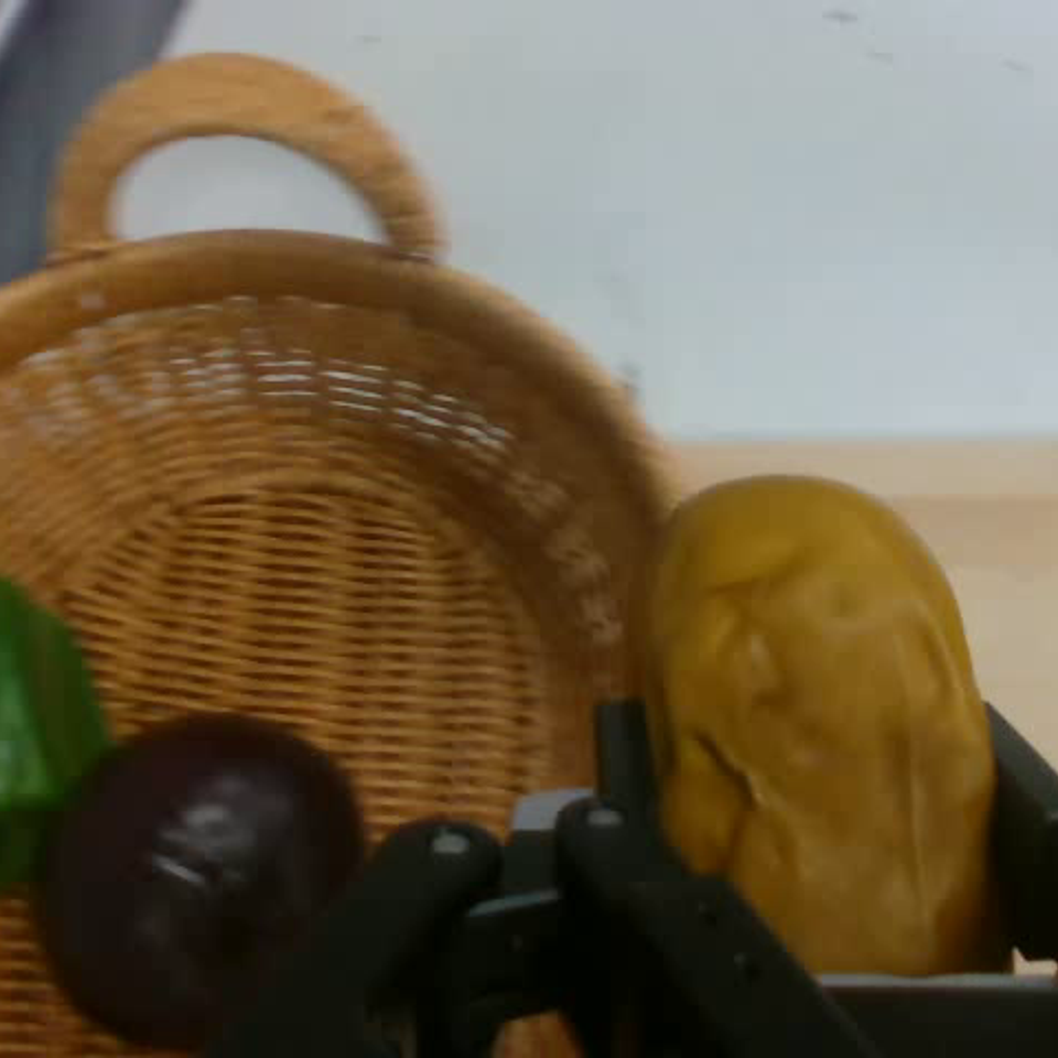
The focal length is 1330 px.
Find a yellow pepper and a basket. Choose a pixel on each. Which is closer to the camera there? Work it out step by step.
Yellow pepper: pixel (825, 719), depth ~ 14.9 cm
Basket: pixel (311, 505), depth ~ 41.9 cm
Comparison: 14.9 < 41.9
Closer: yellow pepper
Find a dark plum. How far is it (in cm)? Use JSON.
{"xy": [190, 869], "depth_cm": 30.8}
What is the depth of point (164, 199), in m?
0.48
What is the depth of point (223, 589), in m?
0.41
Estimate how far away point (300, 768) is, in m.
0.33
